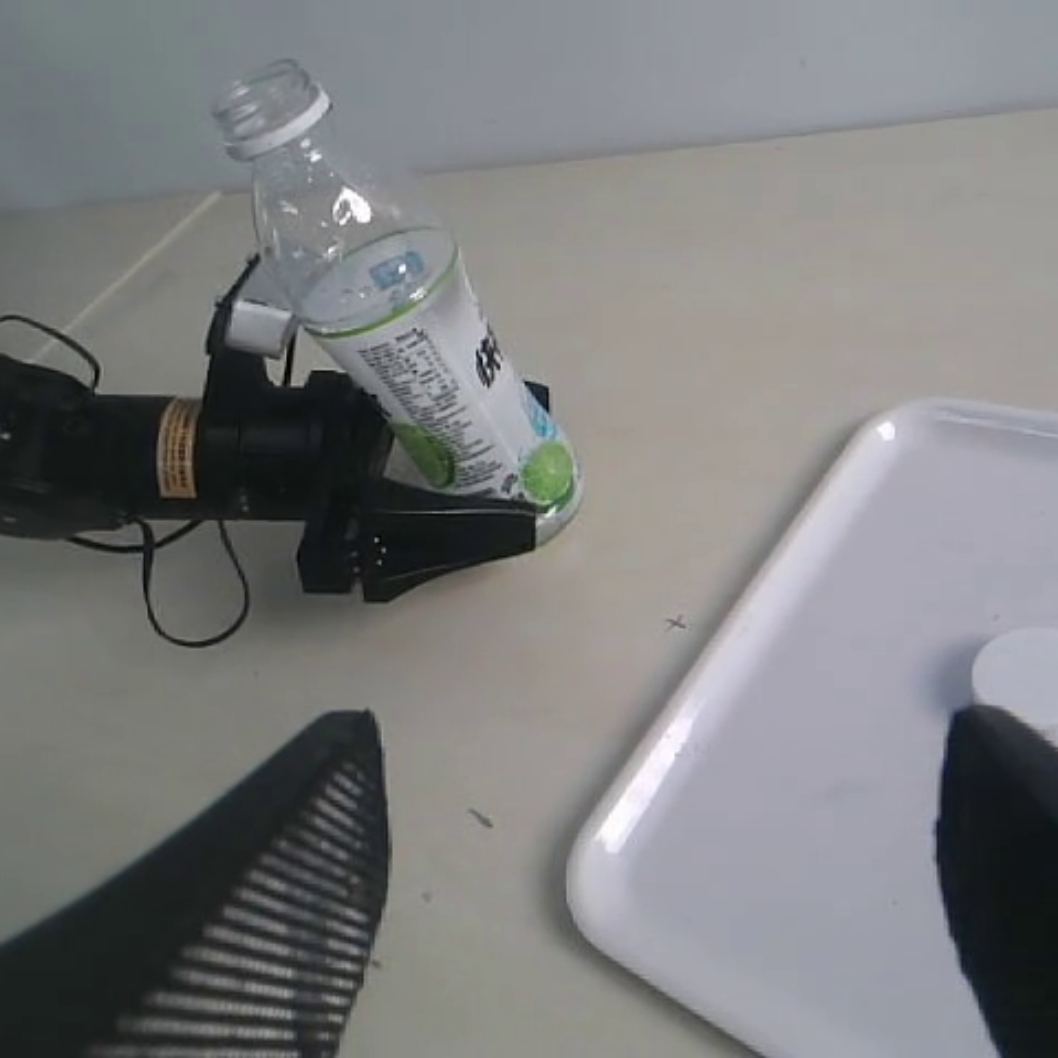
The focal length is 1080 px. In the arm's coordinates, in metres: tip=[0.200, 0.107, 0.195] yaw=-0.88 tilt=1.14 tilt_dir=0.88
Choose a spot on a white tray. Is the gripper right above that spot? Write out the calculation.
White tray: at (752, 869)
Spot straight below the gripper: below the image
Error right in the image: about -0.054 m
Error up in the image: about 0.094 m
Image right, in the arm's axes = (cos(yaw), sin(yaw)) = (cos(-0.88), sin(-0.88)) = (0.637, -0.771)
Image up, in the arm's axes = (-sin(yaw), cos(yaw)) = (0.771, 0.637)
Move = error right * image right + error up * image up = -0.054 * (0.637, -0.771) + 0.094 * (0.771, 0.637) = (0.038, 0.102) m
Target = tip + move = (0.200, 0.107) + (0.038, 0.102) = (0.238, 0.209) m
Length of the move = sqrt(0.038^2 + 0.102^2) = 0.109 m
Lined up (within 0.02 m)? 0.109 >= 0.02, so no
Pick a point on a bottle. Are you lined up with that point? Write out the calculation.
Bottle: at (371, 274)
Spot straight below the gripper: below the image
Error right in the image: about -0.141 m
Error up in the image: about 0.269 m
Image right, in the arm's axes = (cos(yaw), sin(yaw)) = (cos(-0.88), sin(-0.88)) = (0.637, -0.771)
Image up, in the arm's axes = (-sin(yaw), cos(yaw)) = (0.771, 0.637)
Move = error right * image right + error up * image up = -0.141 * (0.637, -0.771) + 0.269 * (0.771, 0.637) = (0.118, 0.280) m
Target = tip + move = (0.200, 0.107) + (0.118, 0.280) = (0.318, 0.387) m
Length of the move = sqrt(0.118^2 + 0.280^2) = 0.304 m
Lined up (within 0.02 m)? 0.304 >= 0.02, so no
